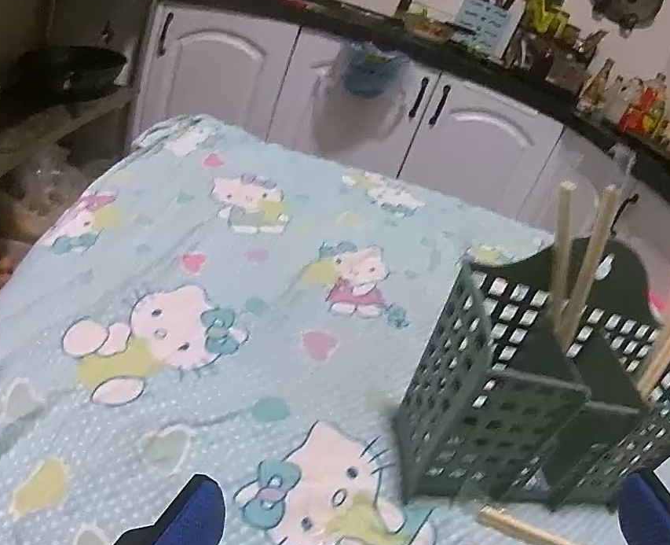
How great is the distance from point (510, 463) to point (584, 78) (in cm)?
181.5

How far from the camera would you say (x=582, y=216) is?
1.13 meters

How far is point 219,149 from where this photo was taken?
1.936 feet

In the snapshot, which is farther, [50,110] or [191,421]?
[50,110]

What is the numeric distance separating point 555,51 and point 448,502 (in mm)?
1818

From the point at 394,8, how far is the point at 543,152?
814 mm

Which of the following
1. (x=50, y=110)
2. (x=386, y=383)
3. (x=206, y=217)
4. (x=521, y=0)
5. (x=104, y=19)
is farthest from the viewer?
(x=521, y=0)

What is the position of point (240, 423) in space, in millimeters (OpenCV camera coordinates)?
(-57, 86, 270)

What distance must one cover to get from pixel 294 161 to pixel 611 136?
3.013 ft

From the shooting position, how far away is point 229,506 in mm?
222

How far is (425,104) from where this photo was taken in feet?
4.32

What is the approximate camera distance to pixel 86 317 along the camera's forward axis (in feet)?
1.00

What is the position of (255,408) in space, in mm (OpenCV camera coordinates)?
(-50, 80, 283)

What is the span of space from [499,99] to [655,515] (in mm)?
1394

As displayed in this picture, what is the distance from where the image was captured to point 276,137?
1393 millimetres

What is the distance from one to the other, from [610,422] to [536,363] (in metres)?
0.06

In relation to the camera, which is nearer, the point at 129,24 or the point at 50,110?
the point at 50,110

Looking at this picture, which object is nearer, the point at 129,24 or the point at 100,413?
the point at 100,413

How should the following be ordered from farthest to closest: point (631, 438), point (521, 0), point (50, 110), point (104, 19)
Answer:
point (521, 0), point (104, 19), point (50, 110), point (631, 438)

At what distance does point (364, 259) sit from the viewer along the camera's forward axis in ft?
1.55

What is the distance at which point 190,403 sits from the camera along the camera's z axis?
0.27 metres

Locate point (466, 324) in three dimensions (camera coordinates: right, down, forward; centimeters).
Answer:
(6.5, 2.5, 23.1)

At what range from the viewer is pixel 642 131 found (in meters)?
1.38
